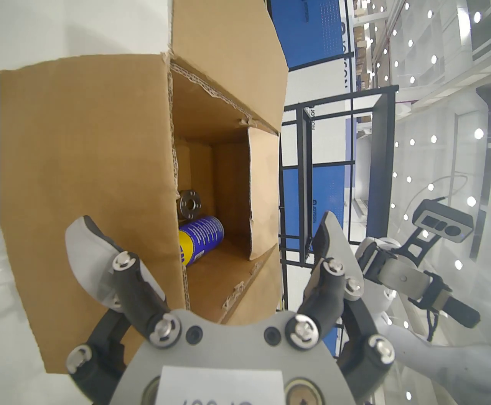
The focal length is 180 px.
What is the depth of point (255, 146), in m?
0.32
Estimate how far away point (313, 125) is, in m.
2.67
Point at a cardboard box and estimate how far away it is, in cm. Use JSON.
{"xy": [98, 134], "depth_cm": 10.7}
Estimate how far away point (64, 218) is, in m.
0.11
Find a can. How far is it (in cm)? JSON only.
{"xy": [201, 235], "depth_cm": 30.9}
